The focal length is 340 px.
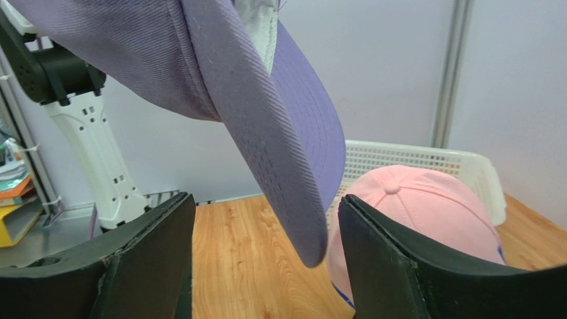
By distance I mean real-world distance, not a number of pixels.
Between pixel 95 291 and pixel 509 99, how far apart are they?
0.872 m

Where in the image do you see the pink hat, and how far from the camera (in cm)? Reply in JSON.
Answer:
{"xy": [413, 204], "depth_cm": 32.6}

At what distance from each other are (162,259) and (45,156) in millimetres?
819

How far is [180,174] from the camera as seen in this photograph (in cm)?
85.3

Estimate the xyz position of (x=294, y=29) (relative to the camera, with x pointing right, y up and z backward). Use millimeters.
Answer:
(24, 295, -768)

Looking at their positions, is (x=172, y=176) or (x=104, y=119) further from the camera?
(x=172, y=176)

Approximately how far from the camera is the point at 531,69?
0.690m

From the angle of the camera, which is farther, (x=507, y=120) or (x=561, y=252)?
(x=507, y=120)

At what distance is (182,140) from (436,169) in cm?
59.6

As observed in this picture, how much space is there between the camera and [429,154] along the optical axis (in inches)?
30.18

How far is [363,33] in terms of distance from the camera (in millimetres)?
807

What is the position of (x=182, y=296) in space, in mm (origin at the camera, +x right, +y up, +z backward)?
(-171, -232, -554)

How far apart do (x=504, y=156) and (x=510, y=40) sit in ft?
0.814

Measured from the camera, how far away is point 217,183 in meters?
0.881

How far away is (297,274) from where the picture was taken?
59.2cm

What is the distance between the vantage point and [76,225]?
0.745 meters

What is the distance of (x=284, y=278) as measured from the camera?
0.585 metres

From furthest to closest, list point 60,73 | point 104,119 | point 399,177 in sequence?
point 104,119, point 60,73, point 399,177

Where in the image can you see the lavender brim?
(280, 172)
